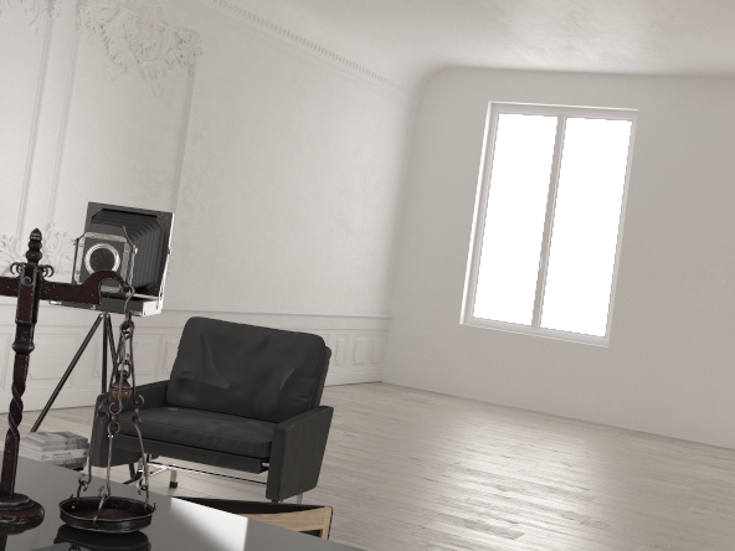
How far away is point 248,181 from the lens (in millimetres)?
10098

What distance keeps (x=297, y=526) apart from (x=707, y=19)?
7.75 meters

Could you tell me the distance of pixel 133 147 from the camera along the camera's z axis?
856cm

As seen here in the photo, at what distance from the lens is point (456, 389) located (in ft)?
42.0

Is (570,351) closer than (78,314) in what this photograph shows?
No

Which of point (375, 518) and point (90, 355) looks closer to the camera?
point (375, 518)

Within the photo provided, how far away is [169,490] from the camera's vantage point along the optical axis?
6.07 metres

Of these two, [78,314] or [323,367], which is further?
[78,314]

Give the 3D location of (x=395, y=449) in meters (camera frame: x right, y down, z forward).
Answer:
(0.21, 1.33, 8.46)

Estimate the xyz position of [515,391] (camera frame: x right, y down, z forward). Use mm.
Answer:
(1667, 1300, 12478)

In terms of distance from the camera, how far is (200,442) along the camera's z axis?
5.16 metres

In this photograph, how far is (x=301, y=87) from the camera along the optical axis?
10704mm

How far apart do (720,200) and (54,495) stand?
10.5 metres

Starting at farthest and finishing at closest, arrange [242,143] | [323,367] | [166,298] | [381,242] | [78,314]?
1. [381,242]
2. [242,143]
3. [166,298]
4. [78,314]
5. [323,367]

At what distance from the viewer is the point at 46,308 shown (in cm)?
791

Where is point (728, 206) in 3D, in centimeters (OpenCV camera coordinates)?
(377, -73, 1155)

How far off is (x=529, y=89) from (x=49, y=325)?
670cm

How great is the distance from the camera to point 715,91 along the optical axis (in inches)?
459

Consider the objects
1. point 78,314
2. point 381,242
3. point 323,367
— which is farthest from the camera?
point 381,242

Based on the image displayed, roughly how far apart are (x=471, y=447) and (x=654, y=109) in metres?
4.85

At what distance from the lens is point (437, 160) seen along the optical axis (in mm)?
13027

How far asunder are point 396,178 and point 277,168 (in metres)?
2.68

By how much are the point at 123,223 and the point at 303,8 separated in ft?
15.6
